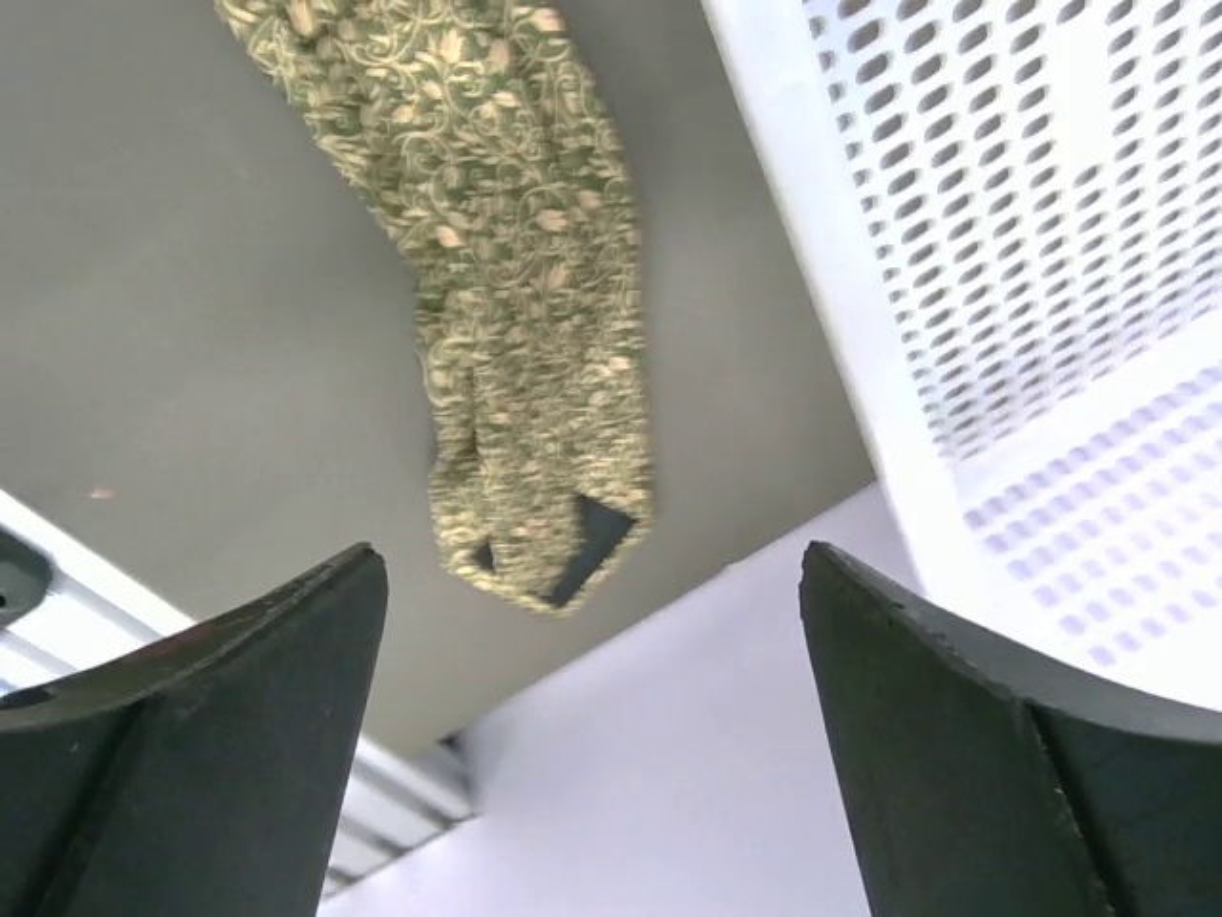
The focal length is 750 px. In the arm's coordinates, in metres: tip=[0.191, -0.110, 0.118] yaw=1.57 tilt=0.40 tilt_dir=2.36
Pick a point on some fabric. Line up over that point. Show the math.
Fabric: pixel (455, 109)
Spot straight below the gripper: (496, 339)
Gap right in the picture: about -0.006 m
Gap up in the picture: about 0.067 m
Picture right, in the arm's axes = (cos(yaw), sin(yaw)) = (cos(1.57), sin(1.57)) = (0.001, 1.000)
Picture up, in the arm's axes = (-sin(yaw), cos(yaw)) = (-1.000, 0.001)
Move = gap right * picture right + gap up * picture up = -0.006 * (0.001, 1.000) + 0.067 * (-1.000, 0.001) = (-0.067, -0.006) m
Target = tip + move = (0.191, -0.110) + (-0.067, -0.006) = (0.124, -0.116) m
Length of the move = sqrt((-0.067)^2 + (-0.006)^2) = 0.067 m
Lined up already (within 0.02 m)? 0.067 >= 0.02, so no
